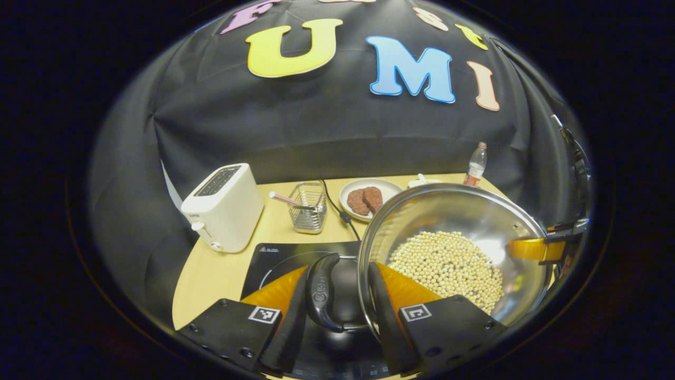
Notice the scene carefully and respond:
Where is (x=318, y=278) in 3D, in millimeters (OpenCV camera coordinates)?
(-14, 73, 111)

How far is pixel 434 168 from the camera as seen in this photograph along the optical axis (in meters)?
0.682

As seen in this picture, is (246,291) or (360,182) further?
(360,182)

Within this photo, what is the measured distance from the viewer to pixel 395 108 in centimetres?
52.5

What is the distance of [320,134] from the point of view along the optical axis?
0.577 m

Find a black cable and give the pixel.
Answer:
(340,208)

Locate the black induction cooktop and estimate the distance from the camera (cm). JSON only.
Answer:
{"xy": [279, 261], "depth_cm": 31.2}

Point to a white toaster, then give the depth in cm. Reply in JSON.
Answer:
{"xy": [224, 206], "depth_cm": 31.8}

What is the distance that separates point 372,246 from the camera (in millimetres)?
152

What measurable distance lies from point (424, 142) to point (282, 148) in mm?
574

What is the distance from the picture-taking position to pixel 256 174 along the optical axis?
65.4 centimetres

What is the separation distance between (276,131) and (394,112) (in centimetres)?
44.1

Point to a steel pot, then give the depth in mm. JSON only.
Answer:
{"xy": [453, 211], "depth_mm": 218}

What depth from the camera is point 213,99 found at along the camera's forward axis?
1.352ft

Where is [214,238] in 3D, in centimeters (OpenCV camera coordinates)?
(-30.1, 12.5, 31.9)

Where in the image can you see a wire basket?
(308, 206)

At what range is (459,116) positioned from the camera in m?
0.520

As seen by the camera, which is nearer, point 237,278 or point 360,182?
point 237,278

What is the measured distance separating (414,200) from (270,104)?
0.567m

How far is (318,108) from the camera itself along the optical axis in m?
0.517

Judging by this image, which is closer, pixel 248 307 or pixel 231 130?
pixel 248 307

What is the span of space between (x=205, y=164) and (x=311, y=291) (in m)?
0.774
